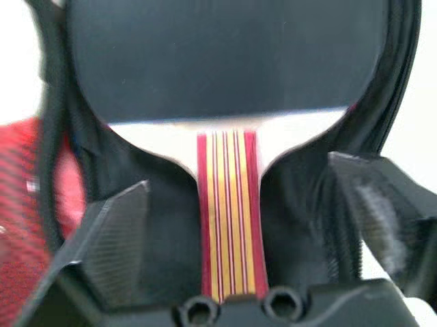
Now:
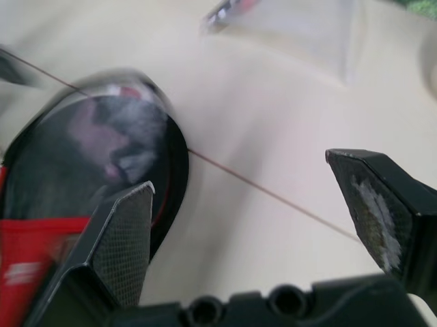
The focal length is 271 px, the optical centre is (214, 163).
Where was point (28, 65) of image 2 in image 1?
out of view
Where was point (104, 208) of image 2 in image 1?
on the gripper
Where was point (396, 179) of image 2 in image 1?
on the gripper
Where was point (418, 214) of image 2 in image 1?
on the gripper
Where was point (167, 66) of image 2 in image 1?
out of view
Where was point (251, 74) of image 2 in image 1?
out of view
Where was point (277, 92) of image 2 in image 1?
out of view
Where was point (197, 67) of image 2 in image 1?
out of view
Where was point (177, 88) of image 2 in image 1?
out of view
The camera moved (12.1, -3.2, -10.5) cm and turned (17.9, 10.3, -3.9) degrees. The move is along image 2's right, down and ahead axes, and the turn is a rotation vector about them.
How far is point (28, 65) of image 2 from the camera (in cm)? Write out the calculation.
Match in image 1: out of view, so can't triangulate
Depth ≈ 29.9 cm
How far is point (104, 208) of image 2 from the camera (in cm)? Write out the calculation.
Match in image 1: it moves with the camera, so can't triangulate
Depth ≈ 7.5 cm
